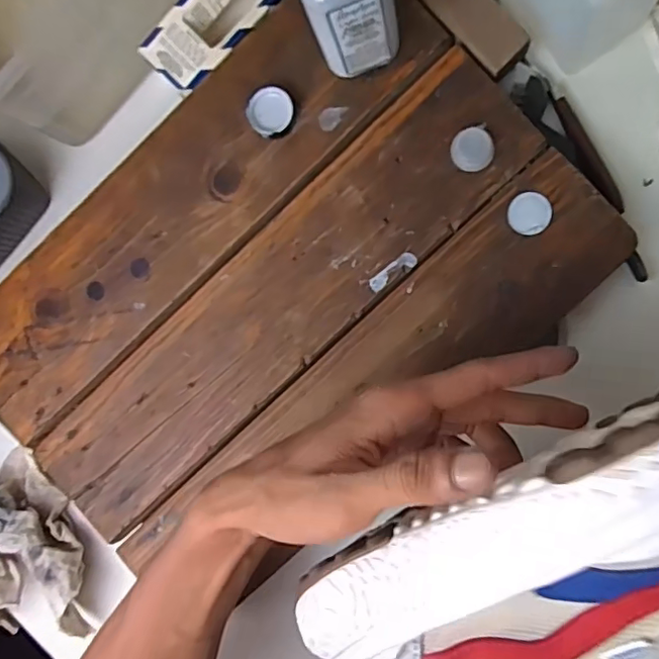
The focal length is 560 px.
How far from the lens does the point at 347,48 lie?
0.355 metres

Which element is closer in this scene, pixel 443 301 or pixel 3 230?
pixel 443 301

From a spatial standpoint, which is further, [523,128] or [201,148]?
[201,148]

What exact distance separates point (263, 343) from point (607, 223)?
0.793ft

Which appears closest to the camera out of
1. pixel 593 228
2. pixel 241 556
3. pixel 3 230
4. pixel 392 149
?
pixel 241 556

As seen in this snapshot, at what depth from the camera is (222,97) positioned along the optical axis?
0.411 metres

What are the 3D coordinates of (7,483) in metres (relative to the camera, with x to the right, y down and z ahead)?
(-0.250, 0.124, 0.476)

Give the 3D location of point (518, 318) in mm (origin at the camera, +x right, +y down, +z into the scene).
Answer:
(129, -7, 367)

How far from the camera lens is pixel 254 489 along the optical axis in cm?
25.1

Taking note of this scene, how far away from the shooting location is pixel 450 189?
37.6 cm

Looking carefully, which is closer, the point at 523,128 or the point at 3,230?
the point at 523,128

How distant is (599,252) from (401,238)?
130 mm

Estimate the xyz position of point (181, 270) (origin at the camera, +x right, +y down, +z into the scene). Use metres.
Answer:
(-0.099, -0.039, 0.415)

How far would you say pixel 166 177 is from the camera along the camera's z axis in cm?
41.8

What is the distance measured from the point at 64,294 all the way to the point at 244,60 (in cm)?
20.7

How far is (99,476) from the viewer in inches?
16.89

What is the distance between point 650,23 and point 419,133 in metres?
0.184

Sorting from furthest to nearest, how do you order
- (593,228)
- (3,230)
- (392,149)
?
(3,230)
(392,149)
(593,228)

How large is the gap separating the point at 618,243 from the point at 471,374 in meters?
0.175

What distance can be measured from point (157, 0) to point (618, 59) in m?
0.338

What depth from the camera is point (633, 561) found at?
0.163 m

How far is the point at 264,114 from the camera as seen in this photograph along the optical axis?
0.393m

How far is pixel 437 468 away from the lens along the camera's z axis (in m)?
0.200
